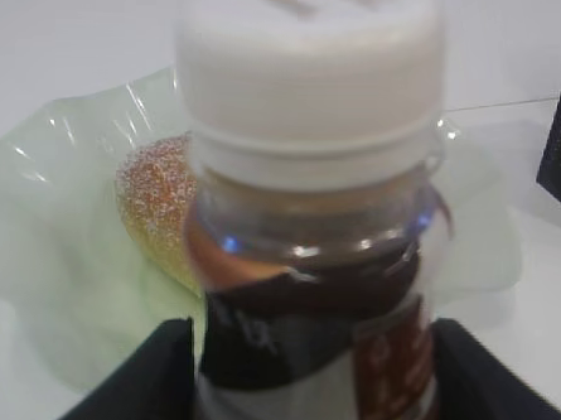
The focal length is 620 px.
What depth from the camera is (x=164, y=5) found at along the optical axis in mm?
586

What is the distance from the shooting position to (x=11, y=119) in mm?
403

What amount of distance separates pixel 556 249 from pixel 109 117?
229mm

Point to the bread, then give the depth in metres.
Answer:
(153, 189), 0.241 metres

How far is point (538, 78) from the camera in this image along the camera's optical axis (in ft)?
1.518

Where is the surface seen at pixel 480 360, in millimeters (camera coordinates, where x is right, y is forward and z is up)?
(32, 100, -24)

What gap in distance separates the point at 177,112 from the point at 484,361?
10.02 inches

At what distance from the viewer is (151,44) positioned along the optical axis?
0.506 meters

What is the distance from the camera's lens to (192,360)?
111 mm

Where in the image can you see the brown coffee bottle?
(309, 232)

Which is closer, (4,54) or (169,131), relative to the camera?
(169,131)

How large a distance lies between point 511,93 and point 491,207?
0.228 meters

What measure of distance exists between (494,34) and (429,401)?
1.642ft

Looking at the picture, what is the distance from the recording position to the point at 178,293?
263 millimetres

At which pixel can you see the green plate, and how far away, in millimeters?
[6, 208], 253 millimeters

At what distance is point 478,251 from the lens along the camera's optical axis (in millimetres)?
232

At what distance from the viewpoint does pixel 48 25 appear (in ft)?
1.762

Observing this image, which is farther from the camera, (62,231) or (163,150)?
(62,231)

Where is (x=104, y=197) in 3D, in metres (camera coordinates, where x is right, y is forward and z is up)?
(-0.084, 0.297, 0.006)

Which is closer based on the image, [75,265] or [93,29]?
[75,265]
